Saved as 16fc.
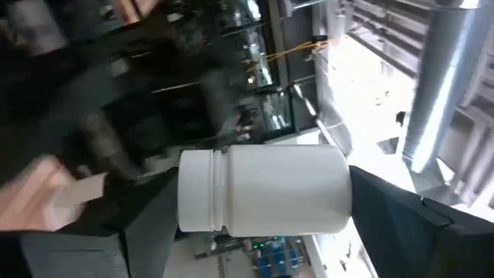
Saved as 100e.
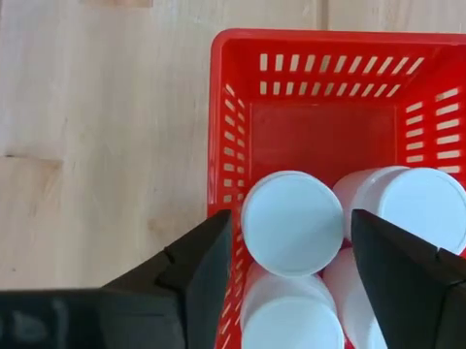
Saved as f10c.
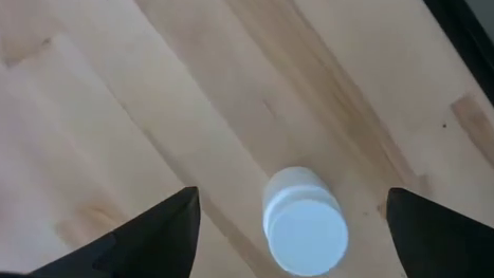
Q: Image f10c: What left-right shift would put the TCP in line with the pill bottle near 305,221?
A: right: 0.8 cm
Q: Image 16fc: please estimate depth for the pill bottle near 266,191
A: 9.7 cm
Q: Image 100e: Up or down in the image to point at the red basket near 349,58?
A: up
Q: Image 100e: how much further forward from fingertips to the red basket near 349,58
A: 5.2 cm
